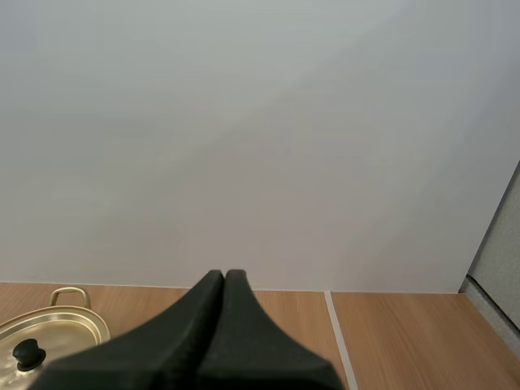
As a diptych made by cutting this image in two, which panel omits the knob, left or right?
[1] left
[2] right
[2] right

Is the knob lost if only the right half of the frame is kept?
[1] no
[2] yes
[2] yes

